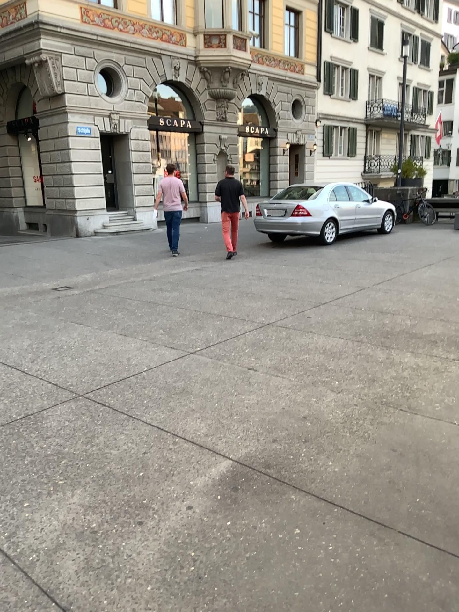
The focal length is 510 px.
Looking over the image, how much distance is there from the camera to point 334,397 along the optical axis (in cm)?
345

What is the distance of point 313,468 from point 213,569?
0.84 metres

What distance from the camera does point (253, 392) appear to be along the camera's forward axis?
142 inches

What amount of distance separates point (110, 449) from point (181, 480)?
21.2 inches

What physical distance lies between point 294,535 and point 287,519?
0.11m

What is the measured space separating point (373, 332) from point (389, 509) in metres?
2.67

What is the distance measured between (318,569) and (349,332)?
10.1 ft

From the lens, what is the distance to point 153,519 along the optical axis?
226 cm

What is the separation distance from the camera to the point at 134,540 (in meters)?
2.13

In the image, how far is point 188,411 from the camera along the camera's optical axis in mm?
3336

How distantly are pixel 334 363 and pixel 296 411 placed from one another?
0.92 metres

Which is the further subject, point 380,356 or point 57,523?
point 380,356

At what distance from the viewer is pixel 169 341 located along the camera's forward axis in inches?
187

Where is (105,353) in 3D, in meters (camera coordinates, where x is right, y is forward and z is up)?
(-1.10, 4.48, -0.44)

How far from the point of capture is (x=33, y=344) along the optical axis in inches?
189

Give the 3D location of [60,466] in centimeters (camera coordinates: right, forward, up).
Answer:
(-91, 270, -86)

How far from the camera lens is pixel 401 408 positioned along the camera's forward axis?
3.22m

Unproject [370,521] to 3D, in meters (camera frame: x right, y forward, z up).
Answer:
(0.60, 2.19, -0.93)

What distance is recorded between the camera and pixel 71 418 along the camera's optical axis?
327 cm
